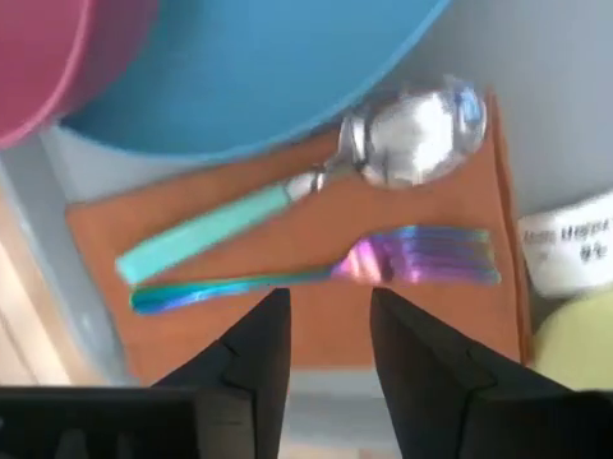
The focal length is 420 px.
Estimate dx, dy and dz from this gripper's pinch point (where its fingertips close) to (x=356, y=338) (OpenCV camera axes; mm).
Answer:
(20, 38, 109)

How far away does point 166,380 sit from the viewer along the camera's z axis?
0.061 metres

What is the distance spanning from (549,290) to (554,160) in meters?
0.056

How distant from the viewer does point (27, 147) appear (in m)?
0.222

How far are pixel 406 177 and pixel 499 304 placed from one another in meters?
0.068

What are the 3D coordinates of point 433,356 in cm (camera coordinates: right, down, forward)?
(2.1, 2.1, 7.0)

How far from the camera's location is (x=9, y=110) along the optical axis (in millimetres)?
139

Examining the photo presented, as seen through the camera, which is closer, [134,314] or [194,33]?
[194,33]

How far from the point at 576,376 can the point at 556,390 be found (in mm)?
114

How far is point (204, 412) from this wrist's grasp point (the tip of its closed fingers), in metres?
0.075

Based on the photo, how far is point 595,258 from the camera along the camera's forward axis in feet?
0.558

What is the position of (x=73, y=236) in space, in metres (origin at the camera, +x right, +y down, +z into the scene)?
(-0.140, 0.004, 0.243)

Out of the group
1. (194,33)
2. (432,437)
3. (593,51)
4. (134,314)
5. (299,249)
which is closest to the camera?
(432,437)

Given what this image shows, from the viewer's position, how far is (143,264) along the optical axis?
8.88 inches

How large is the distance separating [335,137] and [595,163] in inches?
4.04

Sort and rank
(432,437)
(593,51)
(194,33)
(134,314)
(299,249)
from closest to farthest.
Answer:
(432,437) → (593,51) → (194,33) → (299,249) → (134,314)

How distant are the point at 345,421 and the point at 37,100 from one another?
221mm

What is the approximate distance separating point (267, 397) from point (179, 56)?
0.538ft

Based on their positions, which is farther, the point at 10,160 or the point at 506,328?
the point at 10,160

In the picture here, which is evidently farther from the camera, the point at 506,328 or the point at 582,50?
the point at 506,328

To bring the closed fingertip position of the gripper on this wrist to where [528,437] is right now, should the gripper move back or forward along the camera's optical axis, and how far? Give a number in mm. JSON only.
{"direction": "back", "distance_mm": 62}

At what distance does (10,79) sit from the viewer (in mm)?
148

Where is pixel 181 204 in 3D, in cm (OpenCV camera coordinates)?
(-6.5, -1.3, 21.5)

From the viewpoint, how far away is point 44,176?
23.0 centimetres

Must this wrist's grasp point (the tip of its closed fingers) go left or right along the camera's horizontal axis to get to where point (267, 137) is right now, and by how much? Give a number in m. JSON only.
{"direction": "left", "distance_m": 0.022}

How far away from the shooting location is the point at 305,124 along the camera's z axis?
15.1cm

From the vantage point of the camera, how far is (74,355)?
0.304m
